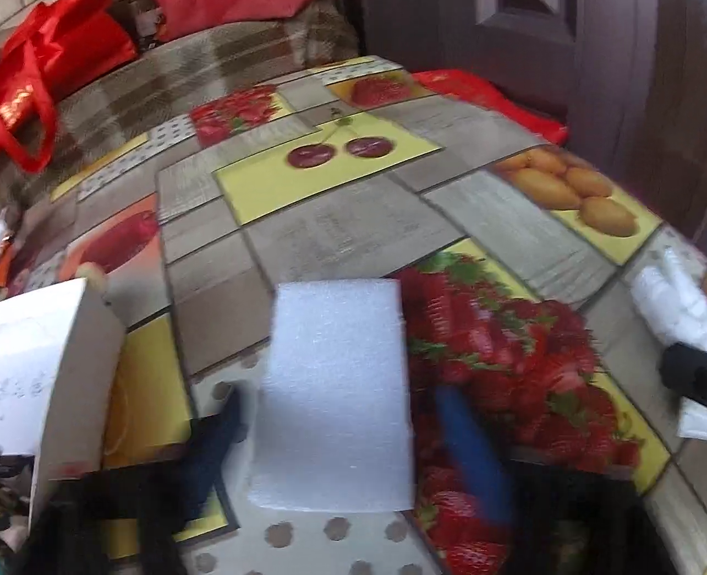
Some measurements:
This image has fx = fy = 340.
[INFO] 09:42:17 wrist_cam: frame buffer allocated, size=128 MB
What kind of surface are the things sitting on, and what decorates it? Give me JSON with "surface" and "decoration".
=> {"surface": "a table with a patterned covering", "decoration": "fruit pictures such as cherries and strawberries among grey wood-look panels"}
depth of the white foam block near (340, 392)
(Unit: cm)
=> 10.6
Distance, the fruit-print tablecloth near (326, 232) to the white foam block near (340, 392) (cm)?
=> 10.4
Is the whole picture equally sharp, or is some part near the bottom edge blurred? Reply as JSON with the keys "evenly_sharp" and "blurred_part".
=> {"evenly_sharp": false, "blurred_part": "the dark gripper fingers"}
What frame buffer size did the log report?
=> 128 MB
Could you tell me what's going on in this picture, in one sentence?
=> A gripper with dark, blurry fingers is reaching toward a white rectangular block on a table covered with a fruit-patterned cloth, with a white box to the left and red bags in the background.
